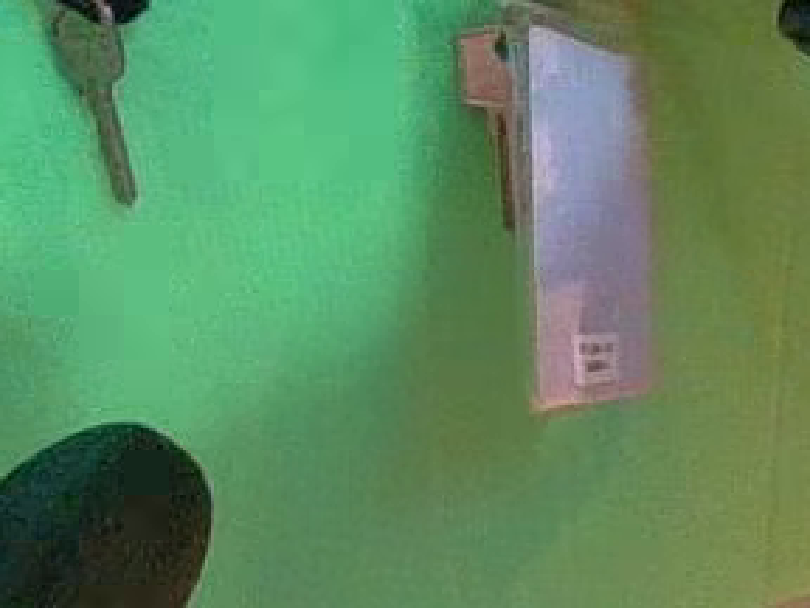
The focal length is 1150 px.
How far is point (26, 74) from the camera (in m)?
0.228
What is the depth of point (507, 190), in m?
0.284
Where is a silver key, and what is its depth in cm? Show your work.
Location: (91, 54)
Edge pixels: (80, 15), (134, 205)
Size in the image = sqrt((134 - 80)^2 + (205 - 15)^2) = 198 px
Real size ≈ 4.0 cm
Distance = focal length * real size / size in the image = 1150 * 4.0 / 198 = 23.2 cm
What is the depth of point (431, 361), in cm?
30.1
